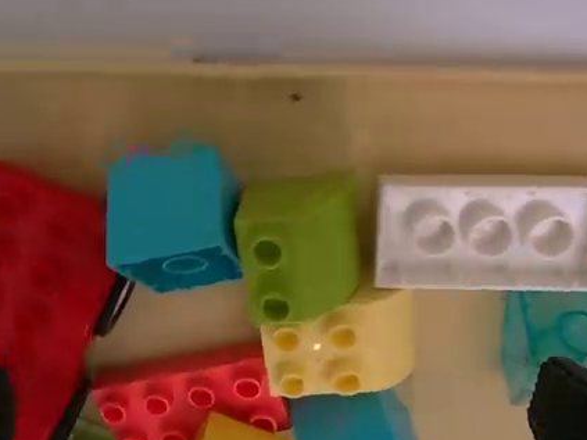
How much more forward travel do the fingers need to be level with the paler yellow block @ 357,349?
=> 5.2 centimetres ahead.
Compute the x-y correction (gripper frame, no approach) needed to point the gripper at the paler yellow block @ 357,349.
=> Aligning the claw with the paler yellow block @ 357,349 in gripper coordinates takes 2.4 centimetres to the right and 3.7 centimetres down.
